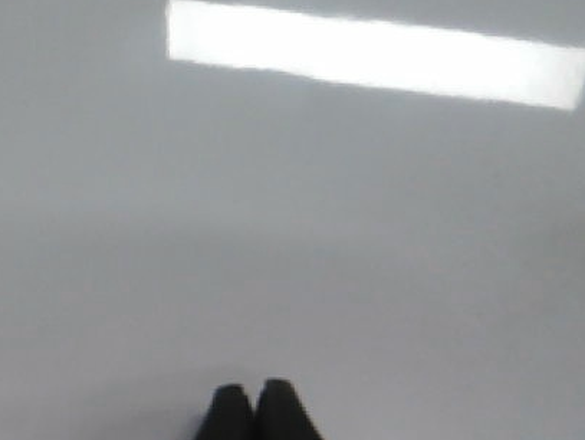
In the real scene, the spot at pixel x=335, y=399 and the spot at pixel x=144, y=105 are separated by 7.0 centimetres, point to point.
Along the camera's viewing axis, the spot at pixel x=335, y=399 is 13.5 centimetres out.
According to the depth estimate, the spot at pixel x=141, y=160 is 14.1 centimetres from the camera.
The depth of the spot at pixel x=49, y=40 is 14.4 centimetres.
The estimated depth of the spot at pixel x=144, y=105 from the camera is 14.3 centimetres.
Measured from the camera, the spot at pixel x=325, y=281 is 13.9 centimetres away.
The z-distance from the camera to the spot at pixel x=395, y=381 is 13.7 centimetres.
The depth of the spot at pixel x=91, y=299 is 13.5 centimetres.
